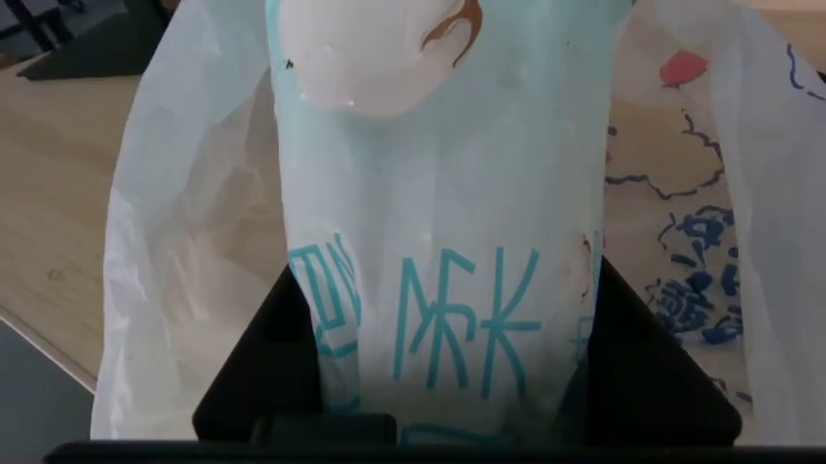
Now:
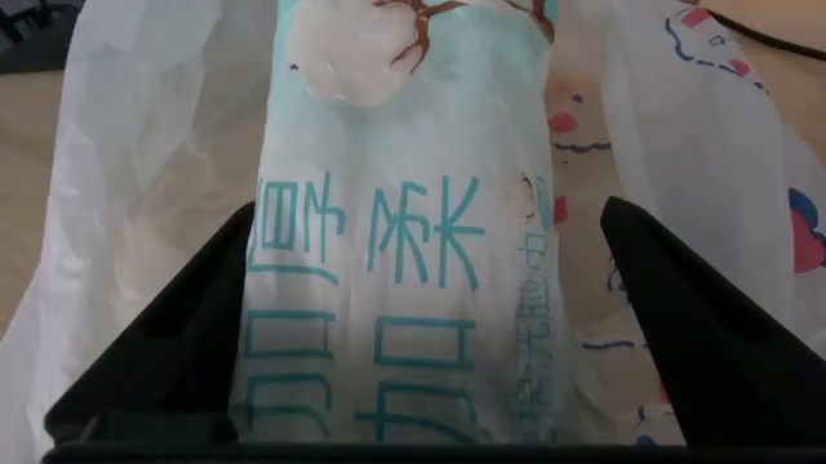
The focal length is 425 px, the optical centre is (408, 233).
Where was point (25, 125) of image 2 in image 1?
[81, 134]
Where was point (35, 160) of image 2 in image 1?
[97, 170]
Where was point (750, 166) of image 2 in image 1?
[808, 214]
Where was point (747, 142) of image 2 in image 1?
[805, 191]
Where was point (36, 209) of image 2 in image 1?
[107, 218]
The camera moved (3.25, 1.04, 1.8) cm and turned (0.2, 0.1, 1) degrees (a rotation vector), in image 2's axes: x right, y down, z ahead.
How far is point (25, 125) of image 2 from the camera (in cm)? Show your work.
Same point in image 1: (81, 134)
Lens distortion: small
Corrected for the turn = (81, 134) rotated by (-0.2, -0.1, -1) degrees = (78, 141)
Shift in x = 78 − 25 = 53 px
Pixels from centre = 78 − 408 = -330 px
Depth = (focal length × move right − pixels from centre × move ahead) ÷ shift = (425 × 3.25 − (-330) × 1.8) ÷ 53 = (1381.25 − (-594)) ÷ 53 = 1975.25 ÷ 53 = 37.3 cm
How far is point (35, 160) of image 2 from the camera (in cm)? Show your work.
Same point in image 1: (97, 170)
Lens distortion: small
Corrected for the turn = (97, 170) rotated by (-0.2, -0.1, -1) degrees = (95, 177)
Shift in x = 95 − 35 = 60 px
Pixels from centre = 95 − 408 = -313 px
Depth = (focal length × move right − pixels from centre × move ahead) ÷ shift = (425 × 3.25 − (-313) × 1.8) ÷ 60 = (1381.25 − (-563.4)) ÷ 60 = 1944.65 ÷ 60 = 32.4 cm
